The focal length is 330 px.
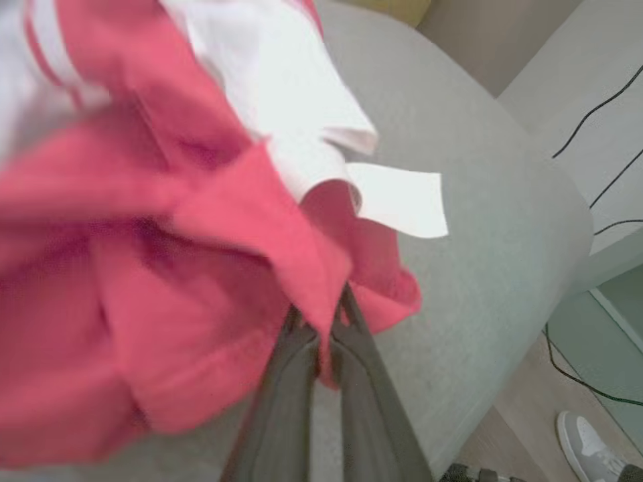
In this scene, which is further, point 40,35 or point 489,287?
point 489,287

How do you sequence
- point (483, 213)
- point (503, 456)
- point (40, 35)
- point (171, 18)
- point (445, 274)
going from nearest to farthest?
point (40, 35) → point (171, 18) → point (445, 274) → point (483, 213) → point (503, 456)

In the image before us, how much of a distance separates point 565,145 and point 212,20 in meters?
0.981

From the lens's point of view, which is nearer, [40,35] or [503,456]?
[40,35]

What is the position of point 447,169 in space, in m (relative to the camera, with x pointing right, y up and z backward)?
(0.117, 0.067, -0.306)

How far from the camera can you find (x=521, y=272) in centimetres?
28.6

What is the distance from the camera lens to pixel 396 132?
0.964 ft

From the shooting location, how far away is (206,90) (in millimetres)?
115

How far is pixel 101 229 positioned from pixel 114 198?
0.012 m

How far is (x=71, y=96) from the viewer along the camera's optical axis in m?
0.115

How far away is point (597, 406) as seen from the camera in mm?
769

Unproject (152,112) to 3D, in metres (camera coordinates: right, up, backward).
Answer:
(-0.058, 0.044, -0.113)

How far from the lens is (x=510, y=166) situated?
0.391m

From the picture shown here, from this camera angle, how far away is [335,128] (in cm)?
18.2

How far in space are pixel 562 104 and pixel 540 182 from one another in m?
0.598

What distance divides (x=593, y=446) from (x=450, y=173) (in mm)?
717

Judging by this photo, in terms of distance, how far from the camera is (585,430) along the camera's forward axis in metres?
0.639

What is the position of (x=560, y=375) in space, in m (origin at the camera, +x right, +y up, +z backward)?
(0.592, -0.334, -0.774)

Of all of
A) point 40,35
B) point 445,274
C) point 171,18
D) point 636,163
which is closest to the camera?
point 40,35

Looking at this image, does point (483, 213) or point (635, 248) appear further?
point (635, 248)

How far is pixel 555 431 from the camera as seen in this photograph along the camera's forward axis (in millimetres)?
666

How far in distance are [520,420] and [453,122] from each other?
640 millimetres

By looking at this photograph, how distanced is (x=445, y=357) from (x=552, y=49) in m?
0.967
